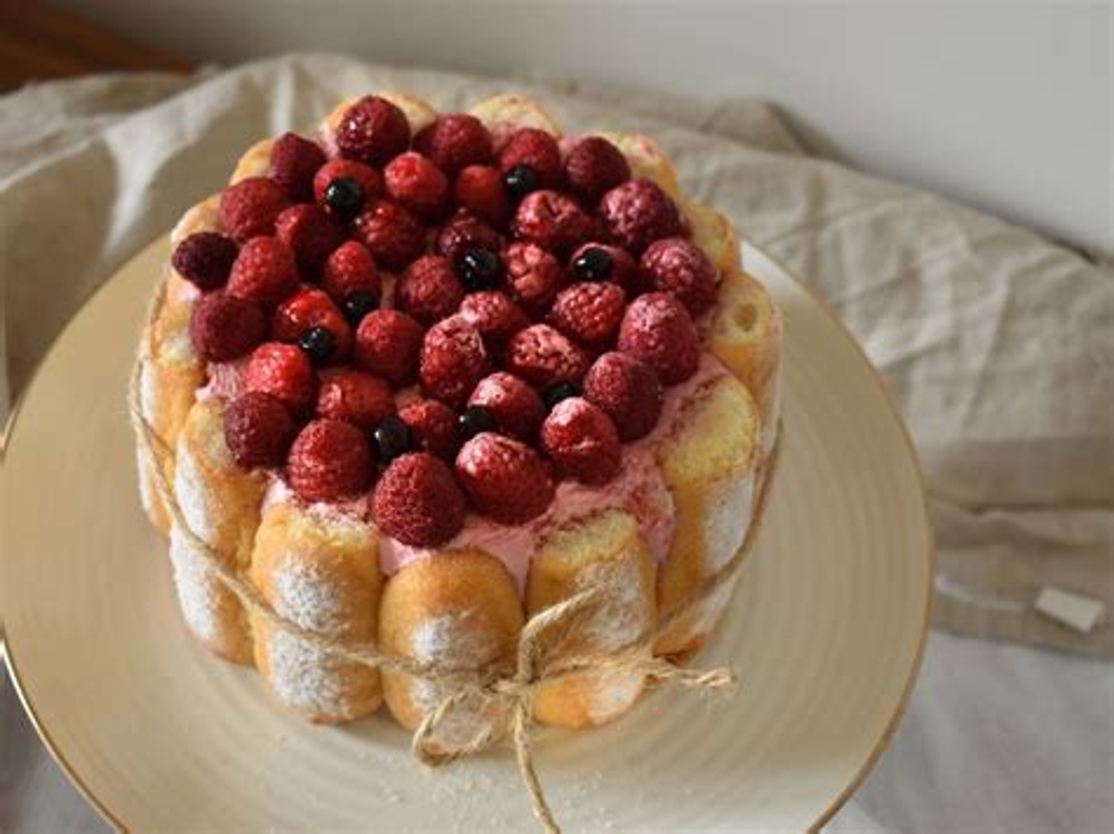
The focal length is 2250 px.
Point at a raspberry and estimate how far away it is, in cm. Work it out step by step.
Position in the image: (504, 478)
Opposite edges: (464, 445), (544, 510)
Size in the image = sqrt((544 - 464)^2 + (510 - 445)^2) = 103 px
True size: about 2.3 cm
Distance from the camera = focal length * true size / size in the image = 2250 * 2.3 / 103 = 50.2 cm
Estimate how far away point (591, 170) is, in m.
0.570
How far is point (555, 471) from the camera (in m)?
0.514
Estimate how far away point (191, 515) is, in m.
0.528
